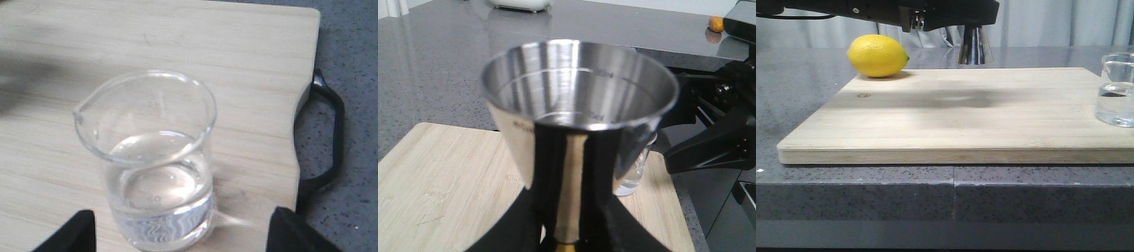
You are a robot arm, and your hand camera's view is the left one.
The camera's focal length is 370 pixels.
Approach-axis distance from fingertips to the black handle @ [338, 139], please.
9.6 cm.

left or right to line up w/ the black handle @ [338, 139]?
Right.

